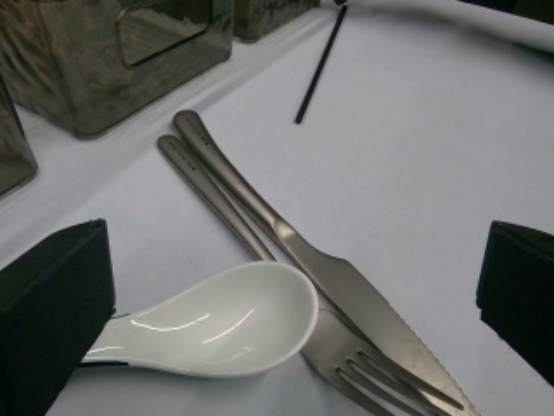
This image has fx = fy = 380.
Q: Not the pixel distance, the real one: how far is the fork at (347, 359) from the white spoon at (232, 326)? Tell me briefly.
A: The distance separating the fork at (347, 359) and the white spoon at (232, 326) is roughly 0.045 m.
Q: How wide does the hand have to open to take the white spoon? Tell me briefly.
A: Measured across, the white spoon comes to 0.035 m.
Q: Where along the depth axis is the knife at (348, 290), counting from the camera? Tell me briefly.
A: The estimated depth of the knife at (348, 290) from the camera is 0.163 m.
